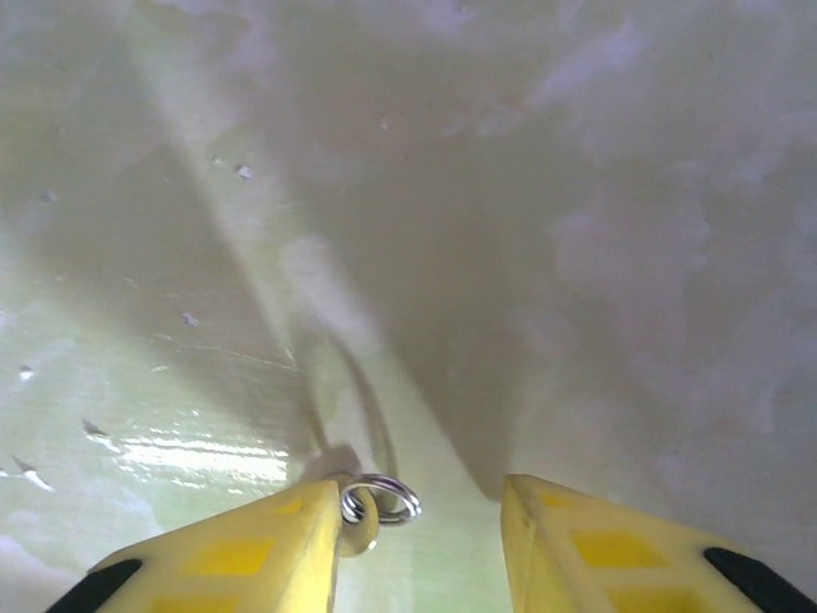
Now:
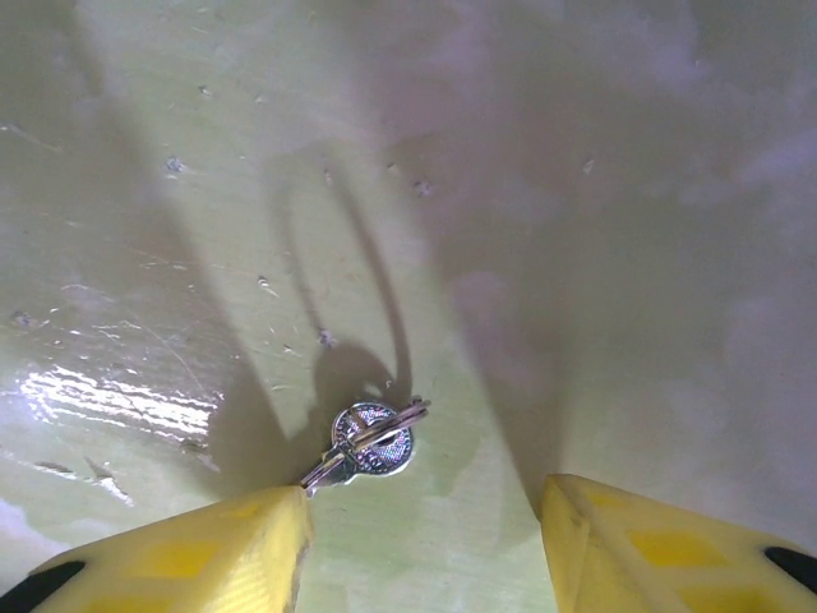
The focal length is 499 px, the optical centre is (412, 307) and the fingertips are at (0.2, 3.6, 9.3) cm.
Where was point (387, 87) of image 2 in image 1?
[201, 94]
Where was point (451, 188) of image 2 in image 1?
[267, 168]
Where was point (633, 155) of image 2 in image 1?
[424, 103]
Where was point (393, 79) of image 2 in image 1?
[205, 86]
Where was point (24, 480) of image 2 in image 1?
out of view
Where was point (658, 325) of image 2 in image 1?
[484, 254]
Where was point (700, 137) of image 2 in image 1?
[483, 73]
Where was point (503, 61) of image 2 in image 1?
[291, 50]
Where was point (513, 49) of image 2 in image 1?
[297, 37]
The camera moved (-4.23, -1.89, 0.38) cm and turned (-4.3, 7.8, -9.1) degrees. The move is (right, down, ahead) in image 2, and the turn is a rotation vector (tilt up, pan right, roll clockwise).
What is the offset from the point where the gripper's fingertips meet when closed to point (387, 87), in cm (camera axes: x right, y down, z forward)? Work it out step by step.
Same point in image 1: (201, 94)
Lens distortion: small
Without the rotation = (201, 94) rotated by (4.3, -7.8, 9.1) degrees = (150, -9)
Parallax in x = 150 - 387 = -237 px
Pixels from centre = 150 - 412 = -262 px
Depth = (focal length * move right - pixels from centre * move ahead) / parallax = (499 * (-4.23) - (-262) * 0.38) / (-237) = (-2110.77 - (-99.56)) / (-237) = -2011.21 / (-237) = 8.5 cm
Right of the camera = (x - centre x) * depth / focal length = (387 - 412) * 8.5 / 499 = -0.4 cm
Down from the camera = (y - centre y) * depth / focal length = (87 - 307) * 8.5 / 499 = -3.7 cm
From the fingertips = (right, down, depth) - fingertips = (-0.4, -3.7, 8.5) - (0.2, 3.6, 9.3) = (-0.6, -7.3, -0.8) cm
Between the fingers? no
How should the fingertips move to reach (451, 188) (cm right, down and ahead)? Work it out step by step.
Same point in image 1: (267, 168)
Lens distortion: small
Without the rotation = (267, 168) rotated by (4.3, -7.8, 9.1) degrees = (214, 90)
Parallax in x = 214 - 451 = -237 px
Pixels from centre = 214 - 412 = -198 px
Depth = (focal length * move right - pixels from centre * move ahead) / parallax = (499 * (-4.23) - (-198) * 0.38) / (-237) = (-2110.77 - (-75.24)) / (-237) = -2035.53 / (-237) = 8.6 cm
Right of the camera = (x - centre x) * depth / focal length = (451 - 412) * 8.6 / 499 = 0.7 cm
Down from the camera = (y - centre y) * depth / focal length = (188 - 307) * 8.6 / 499 = -2.1 cm
From the fingertips = (right, down, depth) - fingertips = (0.7, -2.1, 8.6) - (0.2, 3.6, 9.3) = (0.5, -5.7, -0.7) cm
Between the fingers? no
